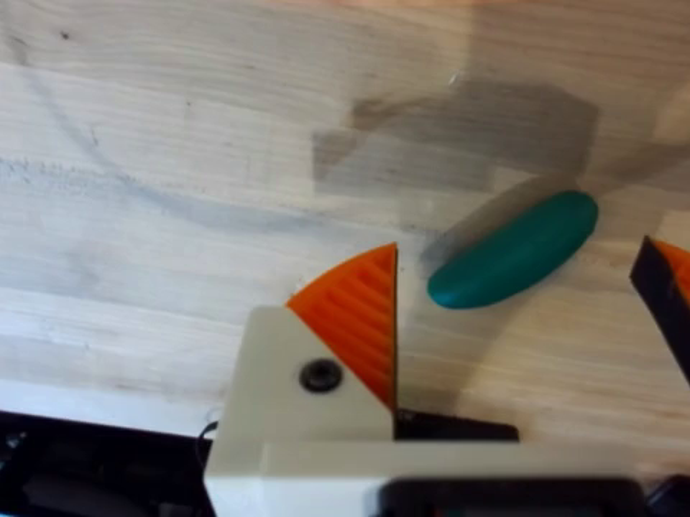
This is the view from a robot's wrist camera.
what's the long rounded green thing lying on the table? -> looks like a toy cucumber
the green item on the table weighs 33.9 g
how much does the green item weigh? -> the green item weighs 33.9 g.
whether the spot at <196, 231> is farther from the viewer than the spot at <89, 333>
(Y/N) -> N
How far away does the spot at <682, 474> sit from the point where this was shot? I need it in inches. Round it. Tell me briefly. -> About 14 in.
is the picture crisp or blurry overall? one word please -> blurry
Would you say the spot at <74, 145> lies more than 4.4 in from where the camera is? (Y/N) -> Y
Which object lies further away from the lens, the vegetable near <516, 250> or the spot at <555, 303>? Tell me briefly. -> My answer is the spot at <555, 303>.
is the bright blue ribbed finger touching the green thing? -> no, and the ribbed finger is orange
